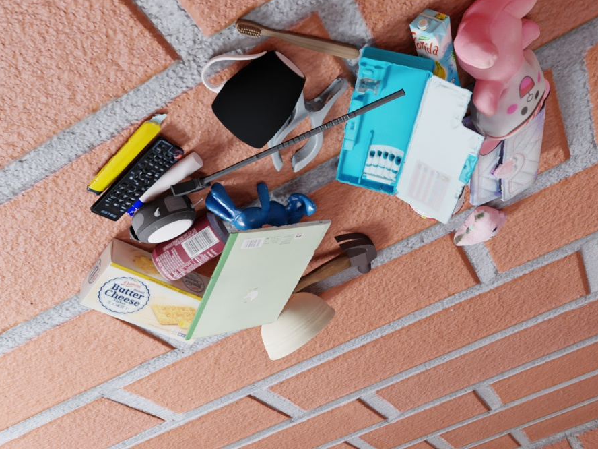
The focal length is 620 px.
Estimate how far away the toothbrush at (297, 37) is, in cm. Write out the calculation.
Edge pixels: (234, 24), (359, 55)
Physical size parallel to the image plane ≈ 15.3 cm
Size in pixels = √((359 − 234)² + (55 − 24)²) = 129 px
Depth = focal length × physical size ÷ size in pixels = 620 × 15.3 ÷ 129 = 73.5 cm
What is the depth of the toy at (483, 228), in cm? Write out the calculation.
Edge pixels: (491, 207), (458, 246)
Physical size parallel to the image plane ≈ 9.1 cm
Size in pixels = √((491 − 458)² + (246 − 207)²) = 51 px
Depth = focal length × physical size ÷ size in pixels = 620 × 9.1 ÷ 51 = 110.6 cm
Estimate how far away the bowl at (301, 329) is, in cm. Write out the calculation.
Edge pixels: (324, 300), (268, 356)
Physical size parallel to the image plane ≈ 14.8 cm
Size in pixels = √((324 − 268)² + (356 − 300)²) = 79 px
Depth = focal length × physical size ÷ size in pixels = 620 × 14.8 ÷ 79 = 116.2 cm
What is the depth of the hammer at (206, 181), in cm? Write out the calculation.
Edge pixels: (172, 193), (403, 95)
Physical size parallel to the image plane ≈ 32.3 cm
Size in pixels = √((403 − 172)² + (193 − 95)²) = 251 px
Depth = focal length × physical size ÷ size in pixels = 620 × 32.3 ÷ 251 = 79.8 cm
